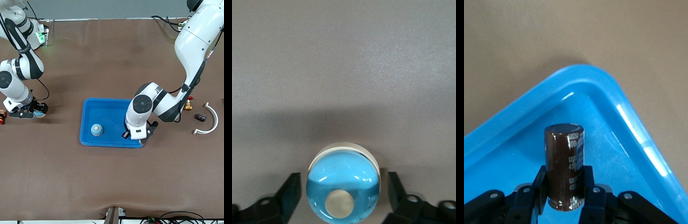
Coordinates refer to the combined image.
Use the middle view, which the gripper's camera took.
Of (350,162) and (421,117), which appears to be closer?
(350,162)

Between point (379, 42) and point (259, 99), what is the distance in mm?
114

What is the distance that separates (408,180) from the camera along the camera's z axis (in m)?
0.16

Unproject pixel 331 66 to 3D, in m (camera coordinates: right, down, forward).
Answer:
(-0.010, -0.038, 0.153)

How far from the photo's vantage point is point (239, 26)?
15.8 centimetres

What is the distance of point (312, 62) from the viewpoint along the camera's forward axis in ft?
0.51

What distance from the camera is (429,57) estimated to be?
144 mm

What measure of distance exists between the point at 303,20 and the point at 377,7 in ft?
0.20

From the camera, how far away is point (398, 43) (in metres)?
0.14

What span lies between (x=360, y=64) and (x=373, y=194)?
10.2cm

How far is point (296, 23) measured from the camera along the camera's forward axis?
0.15m

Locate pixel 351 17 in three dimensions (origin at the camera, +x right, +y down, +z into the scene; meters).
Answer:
(0.006, -0.078, 0.147)

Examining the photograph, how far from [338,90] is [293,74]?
40mm

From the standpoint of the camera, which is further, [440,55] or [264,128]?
[264,128]

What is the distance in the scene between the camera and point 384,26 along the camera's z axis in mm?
145

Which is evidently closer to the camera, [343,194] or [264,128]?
[343,194]

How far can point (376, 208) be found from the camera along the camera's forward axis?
161mm
